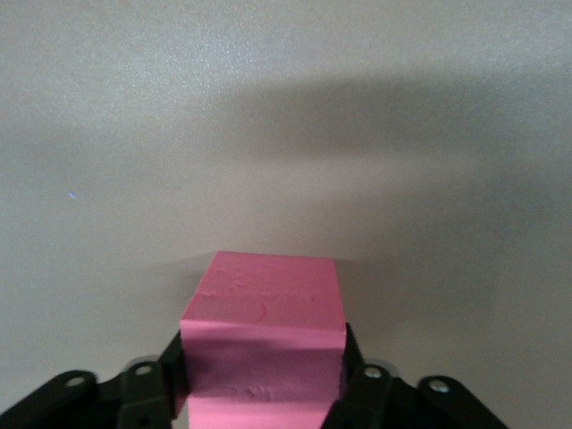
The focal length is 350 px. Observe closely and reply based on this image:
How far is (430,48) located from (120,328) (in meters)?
0.21

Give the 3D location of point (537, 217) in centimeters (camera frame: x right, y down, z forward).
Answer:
(11.9, 0.0, 16.5)

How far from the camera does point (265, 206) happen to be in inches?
6.60

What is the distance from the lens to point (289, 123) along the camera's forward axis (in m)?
0.15

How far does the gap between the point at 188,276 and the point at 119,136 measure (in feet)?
0.25

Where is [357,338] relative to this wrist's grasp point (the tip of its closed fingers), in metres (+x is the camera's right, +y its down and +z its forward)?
(0.048, 0.004, 0.027)

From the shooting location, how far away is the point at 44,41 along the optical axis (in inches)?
5.78

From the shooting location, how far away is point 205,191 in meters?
0.17

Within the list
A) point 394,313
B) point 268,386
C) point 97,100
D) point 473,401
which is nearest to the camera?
point 473,401

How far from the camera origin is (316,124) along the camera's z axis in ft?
0.51

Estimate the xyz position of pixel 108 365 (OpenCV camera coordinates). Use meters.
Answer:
(-0.107, 0.087, 0.204)

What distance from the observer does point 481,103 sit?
0.15 m

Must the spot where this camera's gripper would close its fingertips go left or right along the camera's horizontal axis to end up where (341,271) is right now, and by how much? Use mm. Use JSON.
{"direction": "right", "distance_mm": 37}

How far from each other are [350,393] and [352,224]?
0.09m

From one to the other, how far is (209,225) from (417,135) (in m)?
0.11

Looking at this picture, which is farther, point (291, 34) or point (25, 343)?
point (25, 343)

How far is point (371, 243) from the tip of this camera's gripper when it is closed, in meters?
0.07

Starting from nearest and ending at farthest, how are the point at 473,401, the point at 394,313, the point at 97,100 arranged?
the point at 473,401
the point at 97,100
the point at 394,313

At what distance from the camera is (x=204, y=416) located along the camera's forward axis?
0.460 ft

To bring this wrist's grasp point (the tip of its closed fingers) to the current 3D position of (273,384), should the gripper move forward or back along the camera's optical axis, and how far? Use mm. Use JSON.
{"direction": "back", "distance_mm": 31}

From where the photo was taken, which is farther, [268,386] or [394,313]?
[394,313]

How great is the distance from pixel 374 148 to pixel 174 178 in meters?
0.09

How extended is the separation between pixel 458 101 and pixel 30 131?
194mm

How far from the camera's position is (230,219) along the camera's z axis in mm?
171

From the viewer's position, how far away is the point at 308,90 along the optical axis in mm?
150

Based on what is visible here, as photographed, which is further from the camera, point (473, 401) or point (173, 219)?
point (173, 219)

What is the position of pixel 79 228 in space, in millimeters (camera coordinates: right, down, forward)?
(-106, 5, 175)
